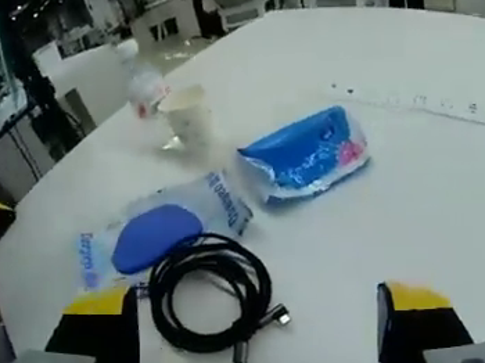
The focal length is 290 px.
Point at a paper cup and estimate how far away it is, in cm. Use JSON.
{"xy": [184, 107], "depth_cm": 36.3}
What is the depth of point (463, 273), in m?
0.187
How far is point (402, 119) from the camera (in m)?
0.357
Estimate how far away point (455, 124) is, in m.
0.321
